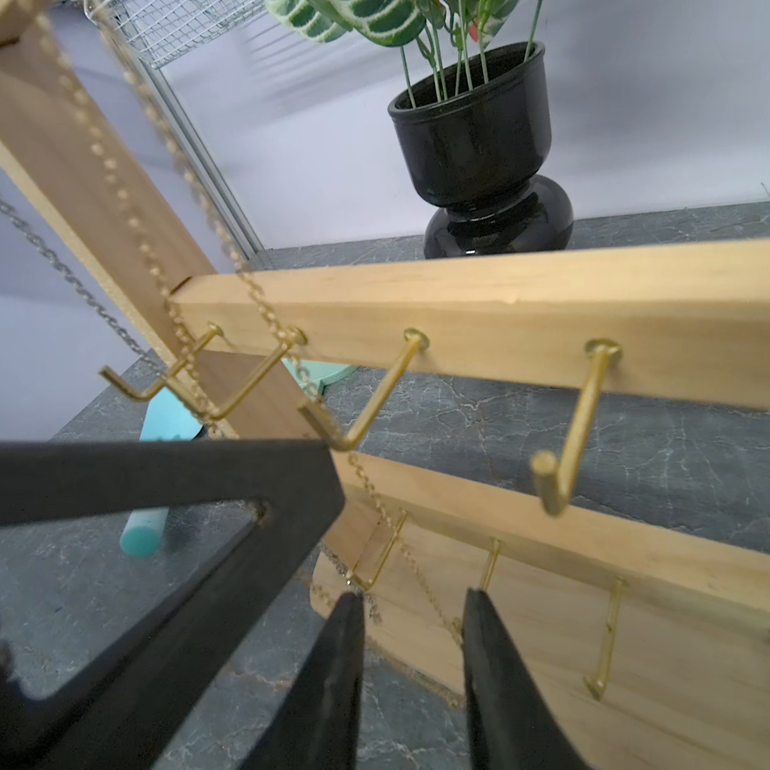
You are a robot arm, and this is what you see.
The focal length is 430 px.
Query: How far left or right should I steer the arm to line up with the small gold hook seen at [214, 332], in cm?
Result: Left: 6.1 cm.
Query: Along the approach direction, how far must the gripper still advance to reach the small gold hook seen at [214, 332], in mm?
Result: ~61 mm.
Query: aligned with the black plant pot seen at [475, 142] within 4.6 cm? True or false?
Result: False.
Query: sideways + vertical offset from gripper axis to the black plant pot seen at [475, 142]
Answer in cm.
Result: Right: 3.1 cm, then up: 8.8 cm.
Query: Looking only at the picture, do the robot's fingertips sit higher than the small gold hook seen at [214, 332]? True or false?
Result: False.
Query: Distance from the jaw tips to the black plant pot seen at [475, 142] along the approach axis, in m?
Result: ~0.177 m.
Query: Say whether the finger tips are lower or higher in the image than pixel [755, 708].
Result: Higher.
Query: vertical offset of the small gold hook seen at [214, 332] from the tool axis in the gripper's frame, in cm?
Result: Up: 3.9 cm.
